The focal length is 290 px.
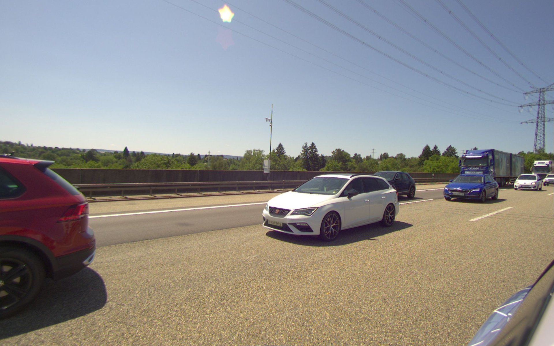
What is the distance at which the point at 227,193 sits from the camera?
1700 centimetres

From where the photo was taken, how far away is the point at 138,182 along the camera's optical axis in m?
14.1

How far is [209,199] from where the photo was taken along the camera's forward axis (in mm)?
14281

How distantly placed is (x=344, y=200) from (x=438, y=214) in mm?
5510

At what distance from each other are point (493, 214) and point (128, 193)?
632 inches

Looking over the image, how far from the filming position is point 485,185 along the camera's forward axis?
47.9 feet

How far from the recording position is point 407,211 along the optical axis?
10.9 meters

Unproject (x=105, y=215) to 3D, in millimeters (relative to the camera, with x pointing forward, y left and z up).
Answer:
(9412, 5506, -1455)

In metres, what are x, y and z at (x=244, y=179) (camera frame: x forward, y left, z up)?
(19.63, 1.95, -0.65)

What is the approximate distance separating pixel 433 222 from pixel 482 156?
86.2 ft

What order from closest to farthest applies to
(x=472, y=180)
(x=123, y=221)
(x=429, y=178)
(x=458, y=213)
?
(x=123, y=221) < (x=458, y=213) < (x=472, y=180) < (x=429, y=178)

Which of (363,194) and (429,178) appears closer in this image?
(363,194)

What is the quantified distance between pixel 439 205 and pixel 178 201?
38.5 feet

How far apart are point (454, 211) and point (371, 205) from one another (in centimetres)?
592

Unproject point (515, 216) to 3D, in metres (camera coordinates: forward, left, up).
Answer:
(9.95, -8.41, -1.55)

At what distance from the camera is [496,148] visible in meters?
29.8

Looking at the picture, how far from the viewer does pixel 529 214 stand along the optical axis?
10274 millimetres

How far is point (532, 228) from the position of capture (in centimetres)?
774

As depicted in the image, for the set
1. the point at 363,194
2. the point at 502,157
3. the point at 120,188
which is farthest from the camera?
the point at 502,157

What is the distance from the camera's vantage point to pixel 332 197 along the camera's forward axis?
6375 mm

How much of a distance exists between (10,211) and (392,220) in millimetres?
7897

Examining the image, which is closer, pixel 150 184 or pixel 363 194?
pixel 363 194

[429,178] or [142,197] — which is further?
[429,178]
